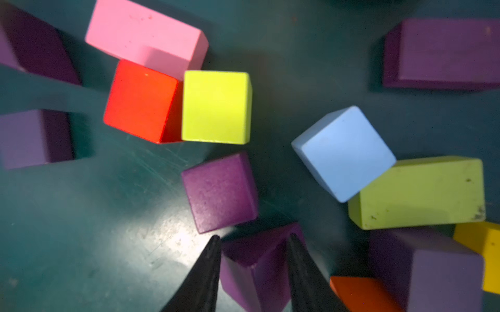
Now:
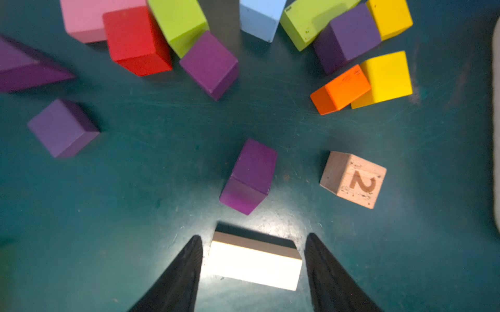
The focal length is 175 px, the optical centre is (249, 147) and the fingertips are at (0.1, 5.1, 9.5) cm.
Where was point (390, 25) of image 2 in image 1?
out of view
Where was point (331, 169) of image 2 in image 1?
out of view
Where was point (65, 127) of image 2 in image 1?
[30, 146]
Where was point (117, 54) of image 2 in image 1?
[111, 118]
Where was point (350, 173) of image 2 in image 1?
out of view
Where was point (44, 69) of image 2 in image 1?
[32, 74]
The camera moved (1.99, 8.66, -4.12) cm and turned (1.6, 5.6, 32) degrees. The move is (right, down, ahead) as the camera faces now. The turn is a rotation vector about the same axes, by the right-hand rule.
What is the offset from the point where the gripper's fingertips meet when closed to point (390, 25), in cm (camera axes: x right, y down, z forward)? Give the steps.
Match in image 1: out of view, so can't triangulate
Estimated depth ≈ 14.3 cm
Right of the camera ≈ 11.5 cm
Down from the camera ≈ -9.3 cm
From the fingertips = (right, down, depth) - fingertips = (11.5, -9.3, 14.3) - (0.1, 5.1, 9.5) = (11.4, -14.4, 4.8) cm
Between the fingers? no
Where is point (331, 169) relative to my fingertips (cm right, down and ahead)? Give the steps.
Match in image 1: out of view, so can't triangulate
Estimated depth ≈ 14.4 cm
Right of the camera = (x - centre x) * depth / focal length = (331 - 249) * 14.4 / 175 = 6.7 cm
Down from the camera = (y - centre y) * depth / focal length = (169 - 147) * 14.4 / 175 = 1.8 cm
From the fingertips = (right, down, depth) - fingertips = (6.7, 1.8, 14.4) - (0.1, 5.1, 9.5) = (6.6, -3.3, 4.9) cm
Between the fingers? no
